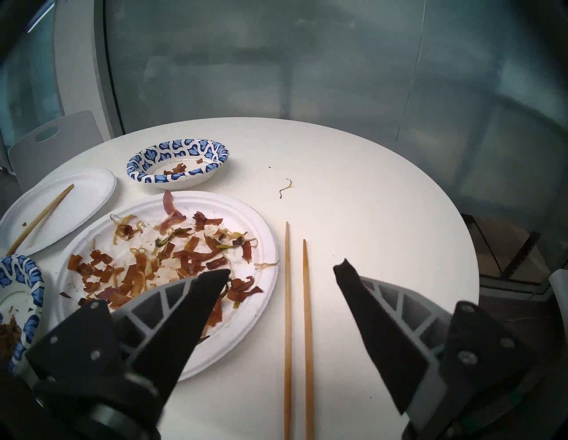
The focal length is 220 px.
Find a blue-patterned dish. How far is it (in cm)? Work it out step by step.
Pixel: (146, 167)
Edge pixels: (126, 169), (227, 159)
Span in the image = sqrt((227 - 126)**2 + (169 - 159)**2) = 101 px
True span ~ 17.0 cm
Depth = focal length * true span / span in the image = 220 * 17.0 / 101 = 37.0 cm
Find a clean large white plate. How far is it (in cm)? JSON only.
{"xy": [95, 184], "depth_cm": 37.1}
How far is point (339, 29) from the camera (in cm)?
61.7
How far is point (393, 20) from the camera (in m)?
0.55
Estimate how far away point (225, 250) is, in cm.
25.6
